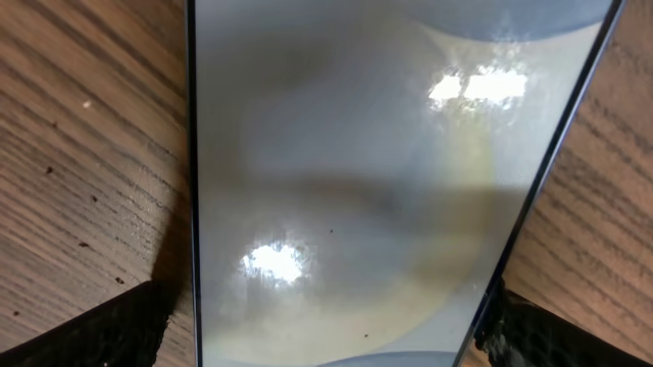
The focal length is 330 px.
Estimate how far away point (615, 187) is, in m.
0.08
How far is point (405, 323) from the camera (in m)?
0.10
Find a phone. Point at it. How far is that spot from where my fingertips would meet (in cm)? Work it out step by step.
Where the fingertips would meet: pixel (324, 301), depth ≈ 9.5 cm
Phone: pixel (382, 108), depth ≈ 7.4 cm
Forward = object depth − fingertip depth = 7.4 − 9.5 = -2.1 cm
Right of the fingertips ≈ 1.3 cm
Down from the fingertips ≈ -5.1 cm
Total distance = √(forward² + right² + down²) = √((-2.1)² + 1.3² + (-5.1)²) = 5.7 cm
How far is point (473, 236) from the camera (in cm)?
8.7
